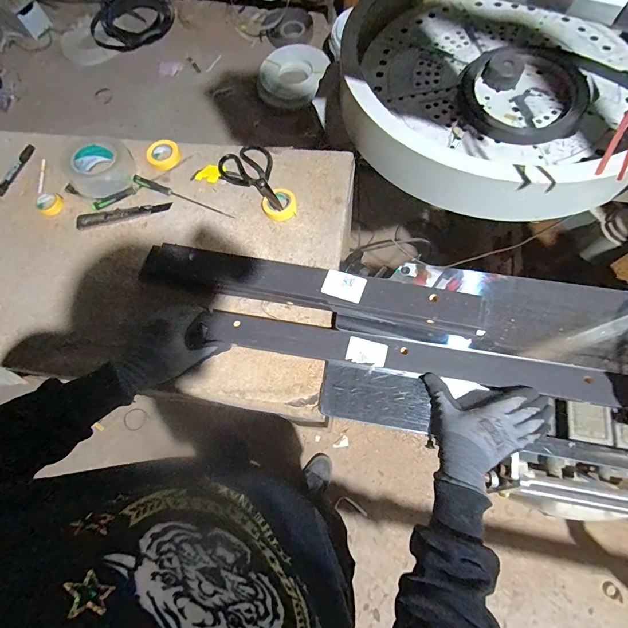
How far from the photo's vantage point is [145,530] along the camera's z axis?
0.869ft

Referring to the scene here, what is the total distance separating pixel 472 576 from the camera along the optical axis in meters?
0.388

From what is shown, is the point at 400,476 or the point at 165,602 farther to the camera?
the point at 400,476

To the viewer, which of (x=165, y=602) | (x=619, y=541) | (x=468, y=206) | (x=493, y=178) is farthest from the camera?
(x=619, y=541)

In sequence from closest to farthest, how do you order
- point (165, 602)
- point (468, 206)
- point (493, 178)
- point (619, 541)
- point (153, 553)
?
point (165, 602) → point (153, 553) → point (493, 178) → point (468, 206) → point (619, 541)

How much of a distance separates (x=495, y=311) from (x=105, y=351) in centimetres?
66.7

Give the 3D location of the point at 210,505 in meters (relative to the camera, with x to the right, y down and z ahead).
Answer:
(-0.101, 0.185, 0.344)

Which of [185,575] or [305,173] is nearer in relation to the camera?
[185,575]

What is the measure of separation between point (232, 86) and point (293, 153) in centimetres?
179.3

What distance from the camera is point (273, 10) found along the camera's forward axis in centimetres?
205.5

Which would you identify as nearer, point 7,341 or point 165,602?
point 165,602

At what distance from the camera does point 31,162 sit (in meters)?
0.764

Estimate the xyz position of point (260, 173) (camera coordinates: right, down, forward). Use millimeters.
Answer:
(-104, -276, 700)

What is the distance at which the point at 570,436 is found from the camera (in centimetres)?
52.4

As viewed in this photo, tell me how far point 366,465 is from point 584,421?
1017 mm

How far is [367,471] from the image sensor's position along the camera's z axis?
1.413 metres

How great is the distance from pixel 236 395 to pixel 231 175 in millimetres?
437

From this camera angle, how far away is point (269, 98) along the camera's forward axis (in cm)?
200.3

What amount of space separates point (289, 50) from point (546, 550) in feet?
8.329

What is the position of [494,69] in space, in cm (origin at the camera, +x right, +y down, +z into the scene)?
(36.3, -49.1, 71.3)

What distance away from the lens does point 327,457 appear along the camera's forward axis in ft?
4.691

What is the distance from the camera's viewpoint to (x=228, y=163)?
72.2 cm

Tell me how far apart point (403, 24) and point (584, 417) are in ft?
2.907
